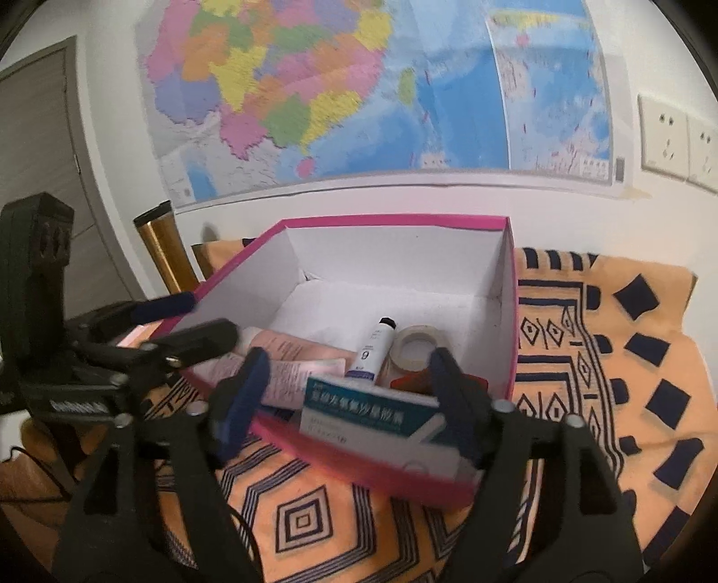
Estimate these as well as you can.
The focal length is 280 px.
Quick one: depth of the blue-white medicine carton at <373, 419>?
158 millimetres

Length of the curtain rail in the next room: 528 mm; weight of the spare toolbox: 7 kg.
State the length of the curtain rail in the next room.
528 mm

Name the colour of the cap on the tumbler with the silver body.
The tumbler's body is gold; its cap is black.

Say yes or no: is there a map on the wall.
Yes, a colourful map hangs on the wall.

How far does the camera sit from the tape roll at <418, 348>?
268 millimetres

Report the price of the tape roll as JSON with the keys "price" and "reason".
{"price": null, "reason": "The photo can't show what the tape roll cost."}

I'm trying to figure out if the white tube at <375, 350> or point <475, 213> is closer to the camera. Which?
The white tube at <375, 350>

